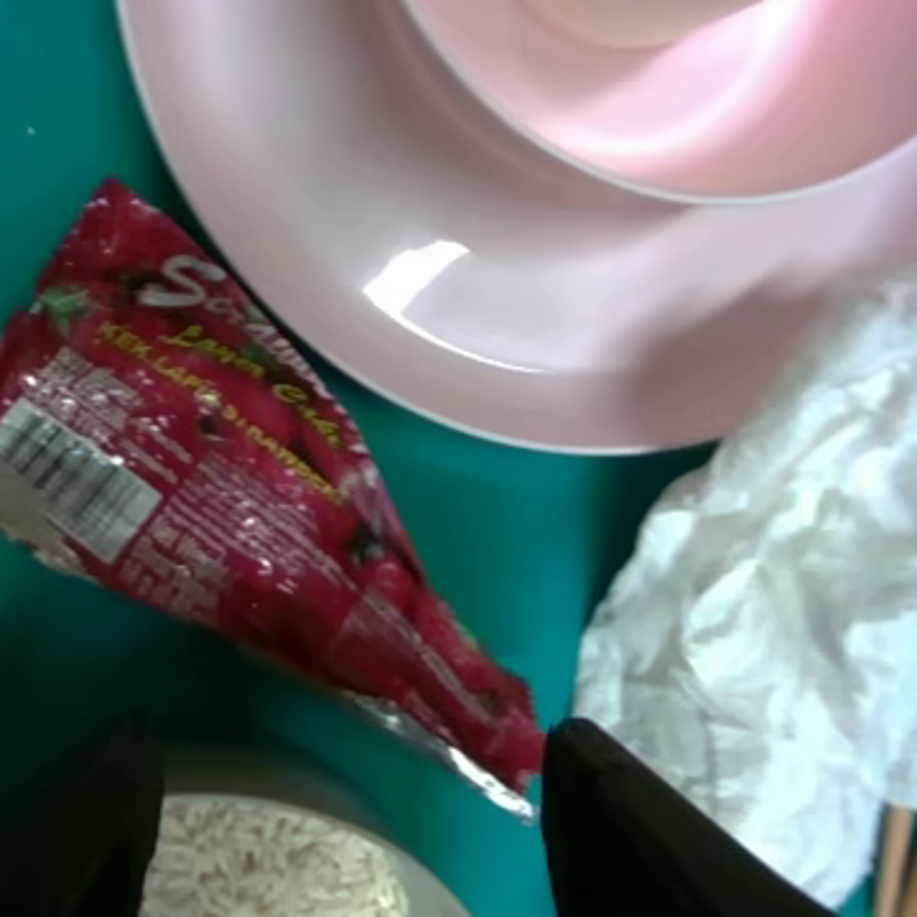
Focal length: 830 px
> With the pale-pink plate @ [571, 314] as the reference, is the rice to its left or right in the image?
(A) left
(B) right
(A) left
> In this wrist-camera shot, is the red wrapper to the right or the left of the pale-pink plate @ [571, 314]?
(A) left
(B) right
(A) left
